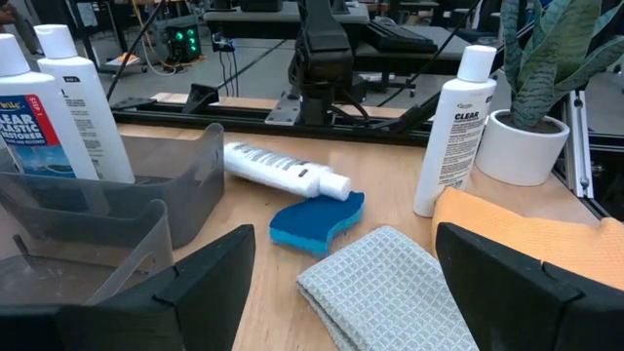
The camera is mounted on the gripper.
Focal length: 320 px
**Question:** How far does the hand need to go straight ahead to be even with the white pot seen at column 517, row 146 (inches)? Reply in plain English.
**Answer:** Projected onto the approach axis, the distance from the fingertips to the white pot seen at column 517, row 146 comes to 11.5 inches.

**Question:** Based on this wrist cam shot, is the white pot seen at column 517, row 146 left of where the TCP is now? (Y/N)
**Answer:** N.

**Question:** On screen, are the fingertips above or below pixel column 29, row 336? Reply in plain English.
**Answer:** The fingertips appear above pixel column 29, row 336 in the picture.

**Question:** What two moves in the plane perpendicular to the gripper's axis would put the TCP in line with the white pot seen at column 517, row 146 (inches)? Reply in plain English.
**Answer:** In gripper coordinates, pointing the fingers straight at the white pot seen at column 517, row 146 calls for a shift of 9.7 inches to the right and 1.7 inches down.

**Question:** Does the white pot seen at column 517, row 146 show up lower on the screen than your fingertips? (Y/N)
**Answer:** N.

